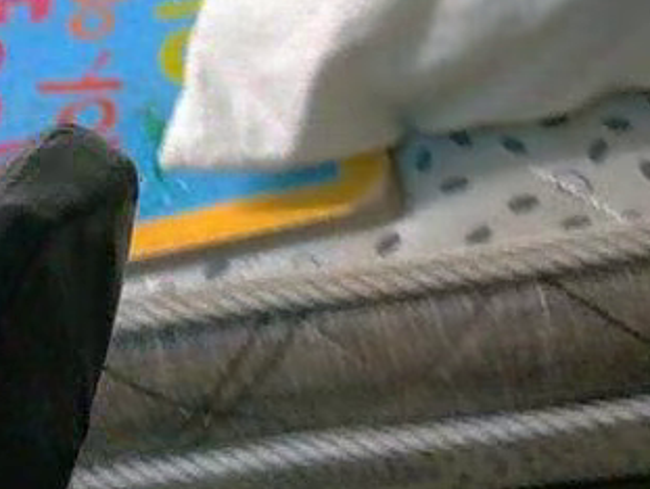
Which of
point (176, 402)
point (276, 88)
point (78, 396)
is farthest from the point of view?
point (176, 402)

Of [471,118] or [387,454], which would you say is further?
[387,454]

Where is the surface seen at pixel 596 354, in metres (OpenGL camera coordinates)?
(0.087, -0.034, -0.274)

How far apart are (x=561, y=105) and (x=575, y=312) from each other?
65 mm

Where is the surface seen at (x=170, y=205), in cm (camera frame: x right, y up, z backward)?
(-5.1, 1.3, -28.2)

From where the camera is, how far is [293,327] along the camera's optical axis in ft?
0.901

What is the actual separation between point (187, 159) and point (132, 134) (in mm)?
46

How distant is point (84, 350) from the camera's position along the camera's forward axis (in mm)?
83

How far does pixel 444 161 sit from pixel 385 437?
0.101 meters

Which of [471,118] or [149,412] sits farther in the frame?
[149,412]

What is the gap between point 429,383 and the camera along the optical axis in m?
0.285

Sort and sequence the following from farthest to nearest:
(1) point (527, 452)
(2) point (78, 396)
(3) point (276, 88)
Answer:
(1) point (527, 452) > (3) point (276, 88) > (2) point (78, 396)

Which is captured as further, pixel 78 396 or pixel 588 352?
pixel 588 352

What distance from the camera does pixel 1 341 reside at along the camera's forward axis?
0.215 ft

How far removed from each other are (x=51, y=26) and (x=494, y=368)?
211mm

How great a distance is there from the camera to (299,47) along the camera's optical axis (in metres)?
0.233

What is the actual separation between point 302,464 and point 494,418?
73 millimetres

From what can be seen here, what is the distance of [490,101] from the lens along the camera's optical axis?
0.802ft

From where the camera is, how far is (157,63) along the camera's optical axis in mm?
311

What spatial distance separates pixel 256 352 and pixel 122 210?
19.0 cm

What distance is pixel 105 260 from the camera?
8.7cm

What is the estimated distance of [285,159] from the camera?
25.1 cm

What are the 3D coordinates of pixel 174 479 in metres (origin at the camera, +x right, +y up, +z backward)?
(-0.055, -0.086, -0.327)
